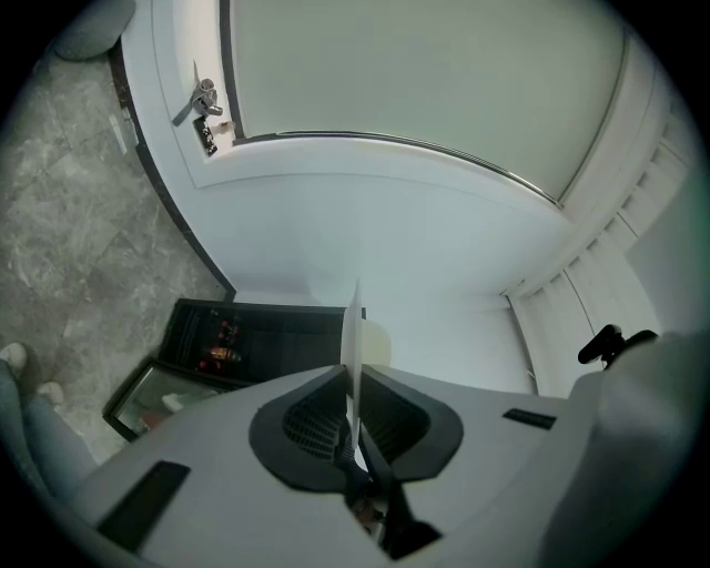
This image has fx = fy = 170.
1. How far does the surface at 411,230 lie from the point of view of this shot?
75.4 centimetres
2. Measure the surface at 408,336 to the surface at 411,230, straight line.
76.3 centimetres
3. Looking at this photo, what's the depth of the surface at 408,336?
115.3 centimetres
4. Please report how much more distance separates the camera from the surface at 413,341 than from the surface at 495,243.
32.1 centimetres
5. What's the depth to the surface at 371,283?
110.4 centimetres
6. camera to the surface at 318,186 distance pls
56.8 centimetres
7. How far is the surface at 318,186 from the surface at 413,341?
111.6 centimetres
